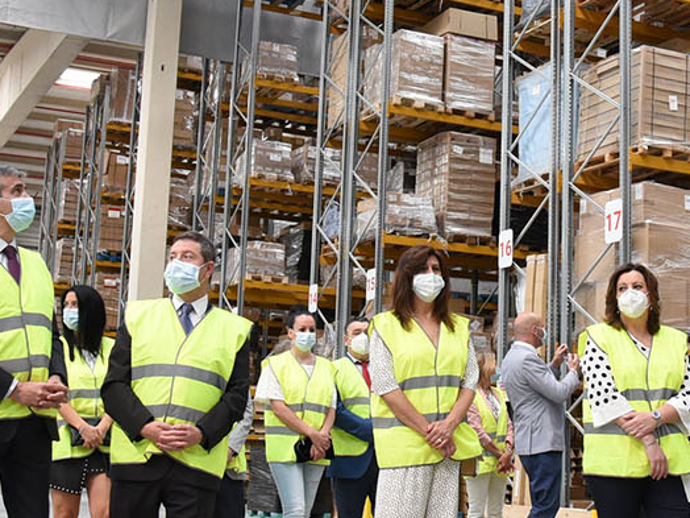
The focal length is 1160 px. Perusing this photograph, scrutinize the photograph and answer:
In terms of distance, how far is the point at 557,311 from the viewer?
10.5 metres

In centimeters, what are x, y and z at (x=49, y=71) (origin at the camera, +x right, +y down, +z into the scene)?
(-528, -337, 2203)

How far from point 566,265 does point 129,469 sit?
676 centimetres

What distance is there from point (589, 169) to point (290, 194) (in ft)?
22.1

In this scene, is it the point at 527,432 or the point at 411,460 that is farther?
the point at 527,432

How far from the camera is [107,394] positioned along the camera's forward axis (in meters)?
4.60

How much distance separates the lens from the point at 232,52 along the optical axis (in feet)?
63.2

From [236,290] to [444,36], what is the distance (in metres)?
5.08

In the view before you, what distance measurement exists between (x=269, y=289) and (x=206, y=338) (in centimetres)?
1151

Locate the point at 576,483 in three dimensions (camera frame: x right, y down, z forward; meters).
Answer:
(2.34, 2.27, 11.52)

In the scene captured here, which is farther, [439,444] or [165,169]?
[165,169]

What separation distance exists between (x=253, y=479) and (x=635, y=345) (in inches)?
413

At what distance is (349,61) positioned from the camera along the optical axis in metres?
14.5

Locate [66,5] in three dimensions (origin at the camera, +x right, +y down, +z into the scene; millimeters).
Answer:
(-4222, -3873, 18724)

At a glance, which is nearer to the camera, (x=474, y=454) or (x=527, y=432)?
(x=474, y=454)

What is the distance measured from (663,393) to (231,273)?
12122mm

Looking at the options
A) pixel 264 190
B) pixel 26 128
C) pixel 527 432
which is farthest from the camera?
pixel 26 128

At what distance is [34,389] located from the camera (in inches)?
168

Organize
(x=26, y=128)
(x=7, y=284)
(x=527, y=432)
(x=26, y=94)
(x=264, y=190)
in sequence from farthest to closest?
1. (x=26, y=128)
2. (x=26, y=94)
3. (x=264, y=190)
4. (x=527, y=432)
5. (x=7, y=284)

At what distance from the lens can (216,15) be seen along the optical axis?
63.4 ft

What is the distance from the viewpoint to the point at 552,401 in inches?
302

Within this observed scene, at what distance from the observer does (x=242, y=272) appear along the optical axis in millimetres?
15717

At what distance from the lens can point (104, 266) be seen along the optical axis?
20.6 meters
